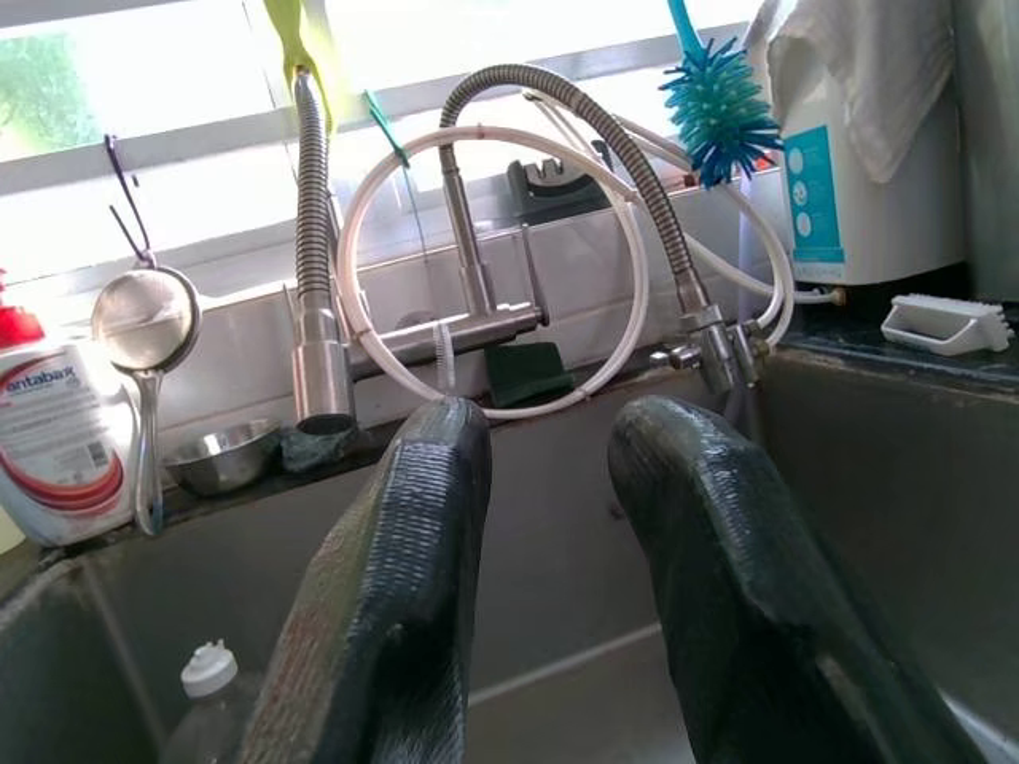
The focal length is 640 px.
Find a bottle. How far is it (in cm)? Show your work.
Location: (69, 422)
Endpoints: (68, 341), (68, 543)
Size in pixels = 543 - 341 = 202 px
Real size ≈ 13.5 cm
Depth = focal length × real size / size in pixels = 640 × 13.5 / 202 = 42.8 cm
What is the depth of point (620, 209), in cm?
54.3
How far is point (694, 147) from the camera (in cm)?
40.1
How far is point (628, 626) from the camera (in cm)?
53.4
